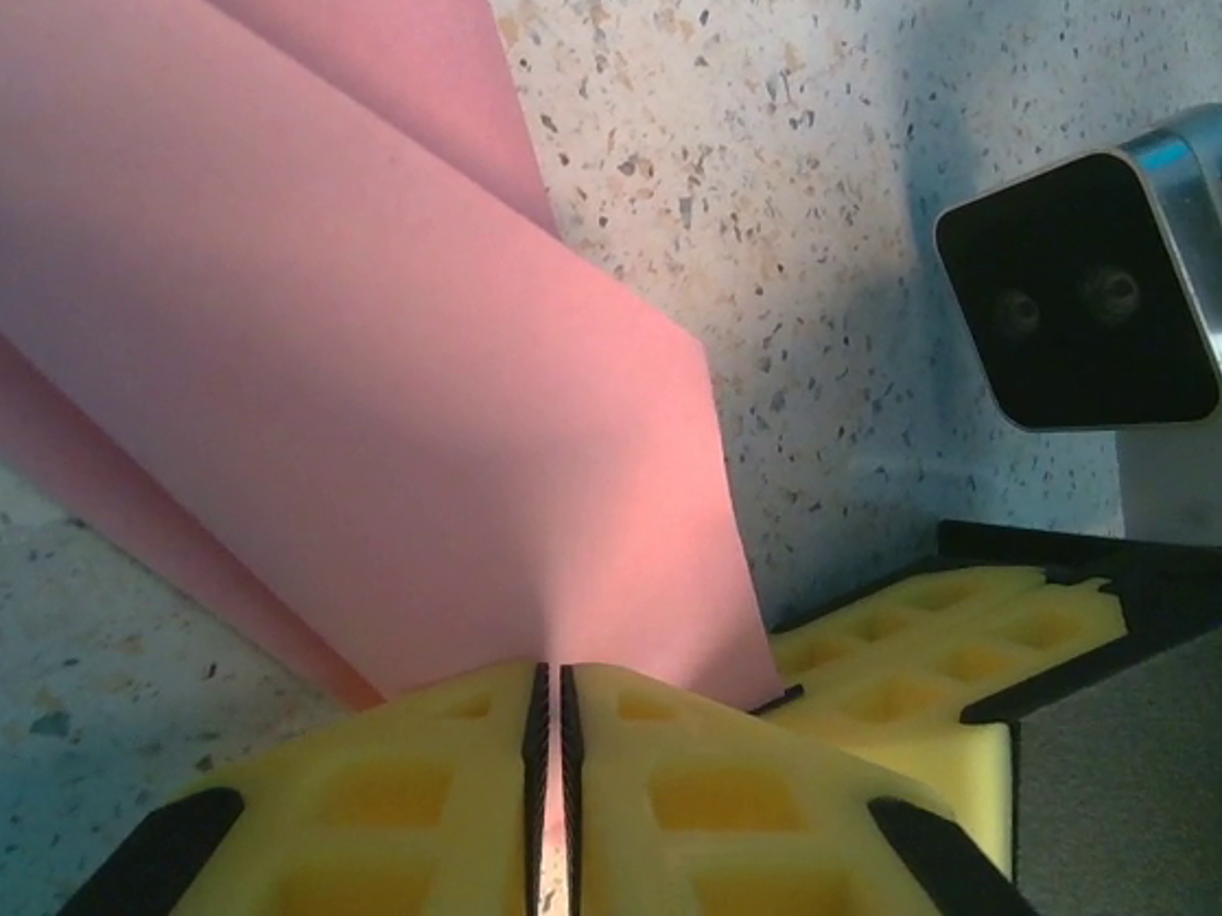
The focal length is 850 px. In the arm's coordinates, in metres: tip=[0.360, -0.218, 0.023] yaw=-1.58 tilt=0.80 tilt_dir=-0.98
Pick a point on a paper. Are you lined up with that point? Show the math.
Paper: pixel (348, 370)
Where the gripper would land, going straight down: (488, 669)
Offset right in the picture ≈ -0.019 m
Offset up in the picture ≈ 0.037 m
Picture right, in the arm's axes = (cos(yaw), sin(yaw)) = (cos(-1.58), sin(-1.58)) = (-0.009, -1.000)
Picture up, in the arm's axes = (-sin(yaw), cos(yaw)) = (1.000, -0.009)
Move = offset right × picture right + offset up × picture up = -0.019 × (-0.009, -1.000) + 0.037 × (1.000, -0.009) = (0.037, 0.019) m
Target = tip + move = (0.360, -0.218) + (0.037, 0.019) = (0.397, -0.199) m
Distance to move = √(0.037² + 0.019²) = 0.042 m
Lined up (within 0.02 m)? 0.042 ≥ 0.02, so no
